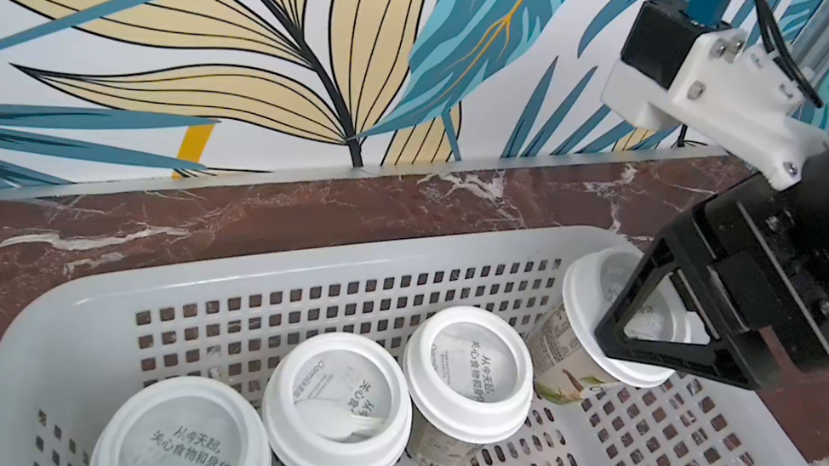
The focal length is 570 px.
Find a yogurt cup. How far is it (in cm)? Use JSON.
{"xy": [465, 360], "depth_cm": 31.4}
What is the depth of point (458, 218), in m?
0.511
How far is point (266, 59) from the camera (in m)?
0.448
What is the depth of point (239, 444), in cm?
25.0
